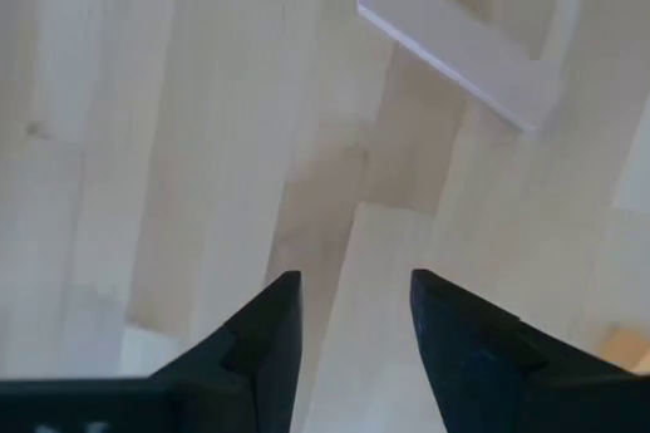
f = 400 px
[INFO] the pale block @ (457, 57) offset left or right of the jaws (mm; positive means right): 70
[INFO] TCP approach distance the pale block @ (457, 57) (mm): 159
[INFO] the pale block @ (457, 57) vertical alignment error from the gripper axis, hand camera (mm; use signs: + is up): 65
